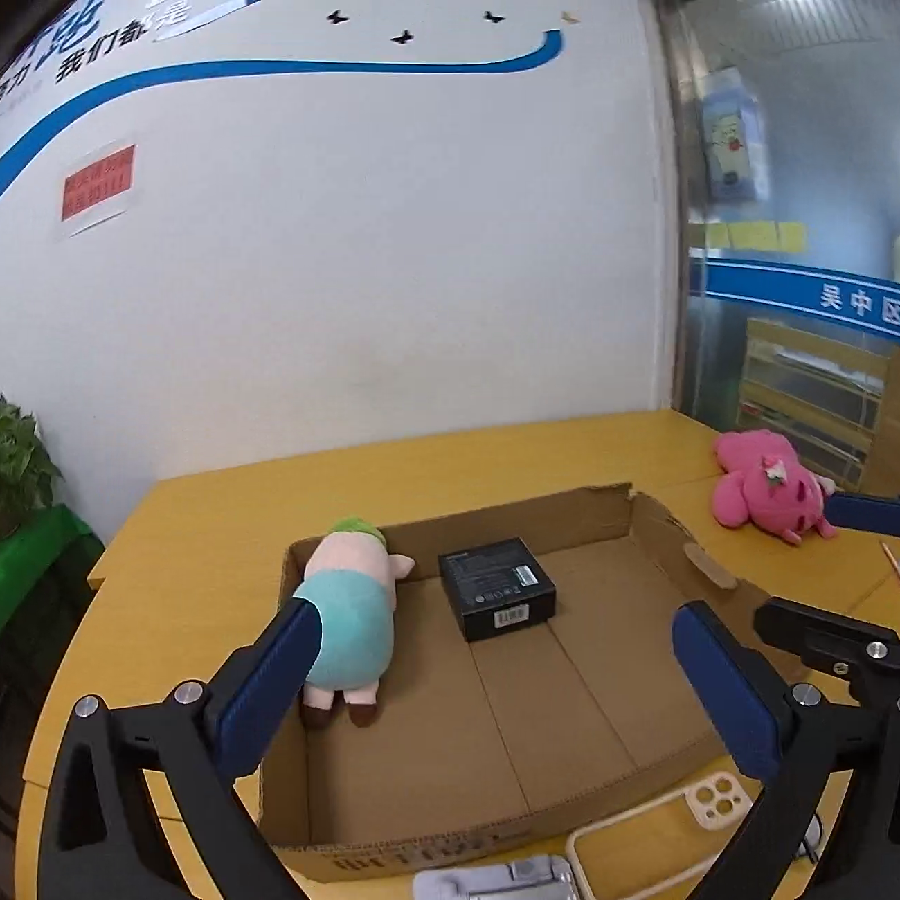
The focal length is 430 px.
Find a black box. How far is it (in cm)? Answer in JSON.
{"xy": [497, 588], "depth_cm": 42.2}
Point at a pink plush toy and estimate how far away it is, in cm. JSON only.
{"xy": [766, 485], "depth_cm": 54.7}
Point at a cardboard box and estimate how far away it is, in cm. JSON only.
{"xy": [505, 742], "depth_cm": 30.6}
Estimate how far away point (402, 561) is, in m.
0.465
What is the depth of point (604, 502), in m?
0.556
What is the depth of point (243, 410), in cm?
81.2
